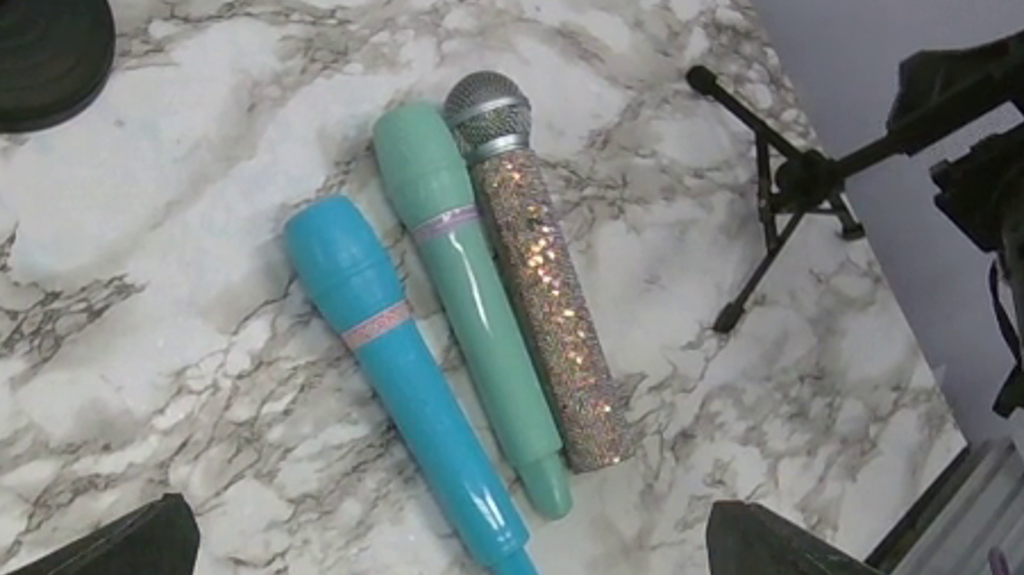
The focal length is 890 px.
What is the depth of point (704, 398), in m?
0.597
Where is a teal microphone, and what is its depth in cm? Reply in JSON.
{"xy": [421, 162], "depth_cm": 46.4}
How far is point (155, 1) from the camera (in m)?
0.444
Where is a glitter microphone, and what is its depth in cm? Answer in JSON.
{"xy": [484, 112], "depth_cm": 48.7}
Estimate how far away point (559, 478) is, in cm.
49.0
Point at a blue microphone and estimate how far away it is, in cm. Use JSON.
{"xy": [334, 248], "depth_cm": 42.4}
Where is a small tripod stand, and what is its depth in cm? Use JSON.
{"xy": [809, 185], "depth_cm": 61.1}
